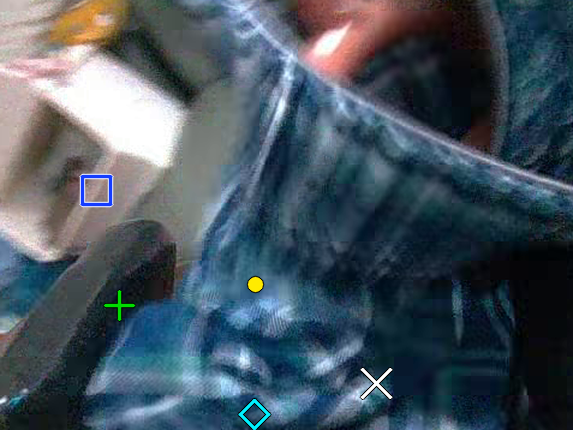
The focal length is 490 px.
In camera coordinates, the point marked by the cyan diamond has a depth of 0.063 m.
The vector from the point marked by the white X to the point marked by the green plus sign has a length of 0.038 m.
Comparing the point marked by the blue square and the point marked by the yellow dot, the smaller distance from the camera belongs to the point marked by the yellow dot.
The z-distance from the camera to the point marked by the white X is 0.071 m.
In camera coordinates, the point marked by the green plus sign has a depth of 0.068 m.
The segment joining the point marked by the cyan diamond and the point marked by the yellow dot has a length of 0.020 m.
